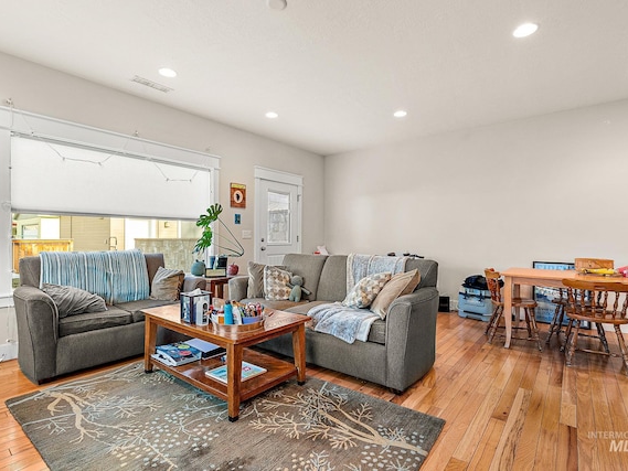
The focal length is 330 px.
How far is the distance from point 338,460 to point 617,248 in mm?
4343

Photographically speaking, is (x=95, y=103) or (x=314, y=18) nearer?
(x=314, y=18)

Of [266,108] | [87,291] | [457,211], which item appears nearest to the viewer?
[87,291]

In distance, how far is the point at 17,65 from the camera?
3.03 metres

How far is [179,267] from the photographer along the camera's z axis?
447 cm

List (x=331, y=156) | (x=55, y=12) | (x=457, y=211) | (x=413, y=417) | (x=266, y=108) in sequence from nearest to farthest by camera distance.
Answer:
(x=413, y=417)
(x=55, y=12)
(x=266, y=108)
(x=457, y=211)
(x=331, y=156)

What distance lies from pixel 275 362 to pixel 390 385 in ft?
2.82

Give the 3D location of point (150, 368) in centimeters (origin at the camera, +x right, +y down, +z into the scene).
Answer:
(-130, 106, 265)

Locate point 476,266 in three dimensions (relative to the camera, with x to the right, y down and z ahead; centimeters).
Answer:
(242, 46, 497)

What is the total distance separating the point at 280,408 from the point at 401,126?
4.17m

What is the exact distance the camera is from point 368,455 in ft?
5.50

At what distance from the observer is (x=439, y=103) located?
4041mm

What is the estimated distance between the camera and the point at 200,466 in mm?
1592

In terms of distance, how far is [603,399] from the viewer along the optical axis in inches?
89.7

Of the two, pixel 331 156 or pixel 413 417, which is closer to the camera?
pixel 413 417

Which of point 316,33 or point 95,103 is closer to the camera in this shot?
point 316,33

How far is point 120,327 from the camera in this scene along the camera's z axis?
2.83m

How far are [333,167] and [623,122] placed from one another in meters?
4.18

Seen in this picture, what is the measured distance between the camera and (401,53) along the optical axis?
2.90 meters

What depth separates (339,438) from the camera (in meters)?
1.81

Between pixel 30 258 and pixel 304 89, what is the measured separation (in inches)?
121

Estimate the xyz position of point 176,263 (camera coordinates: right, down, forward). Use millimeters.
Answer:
(-1846, 369, 4456)

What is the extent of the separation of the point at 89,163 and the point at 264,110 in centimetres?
206
